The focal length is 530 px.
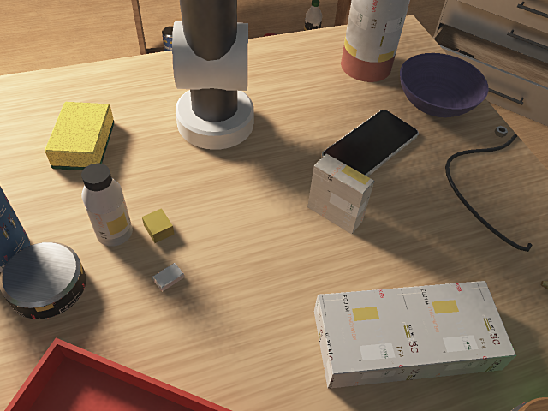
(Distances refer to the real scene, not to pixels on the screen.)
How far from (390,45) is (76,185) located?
520 millimetres

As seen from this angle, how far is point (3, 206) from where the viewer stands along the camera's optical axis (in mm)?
575

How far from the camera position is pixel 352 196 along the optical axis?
2.087 ft

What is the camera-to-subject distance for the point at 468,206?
28.27 inches

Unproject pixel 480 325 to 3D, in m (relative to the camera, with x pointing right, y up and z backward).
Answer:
(0.224, -0.130, -0.567)

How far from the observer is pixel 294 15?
2262 mm

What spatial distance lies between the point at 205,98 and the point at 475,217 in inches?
15.79

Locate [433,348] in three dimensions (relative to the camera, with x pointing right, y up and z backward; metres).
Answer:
(0.167, -0.150, -0.548)

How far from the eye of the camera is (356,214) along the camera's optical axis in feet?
2.141

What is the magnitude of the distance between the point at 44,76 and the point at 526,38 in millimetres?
1635

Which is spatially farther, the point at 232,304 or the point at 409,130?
the point at 409,130

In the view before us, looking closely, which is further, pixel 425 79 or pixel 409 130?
pixel 425 79

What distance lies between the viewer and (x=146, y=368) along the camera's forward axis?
1.848 ft

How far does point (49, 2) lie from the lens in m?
2.224

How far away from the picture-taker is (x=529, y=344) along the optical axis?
60.0cm

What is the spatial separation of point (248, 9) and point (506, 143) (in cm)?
171.4
